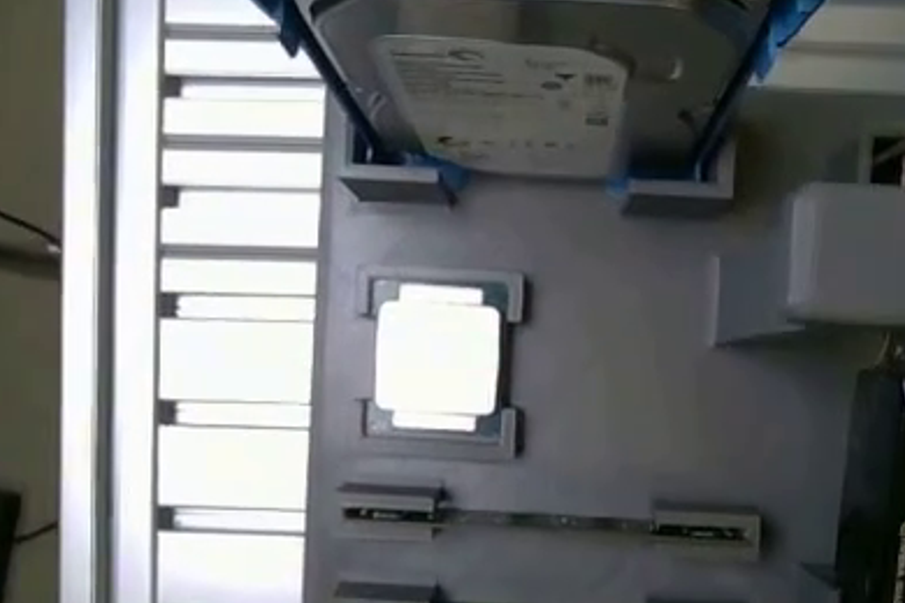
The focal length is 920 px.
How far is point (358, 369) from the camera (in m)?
0.329
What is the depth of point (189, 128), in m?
0.337
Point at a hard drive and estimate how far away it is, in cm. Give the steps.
Pixel: (511, 33)
Edges: (257, 2), (784, 43)
Size in the image = sqrt((784 - 257)**2 + (43 - 2)**2) = 529 px
Physical size ~ 11.2 cm
Depth = focal length * physical size / size in the image = 920 * 11.2 / 529 = 19.5 cm
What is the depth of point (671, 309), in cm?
32.5
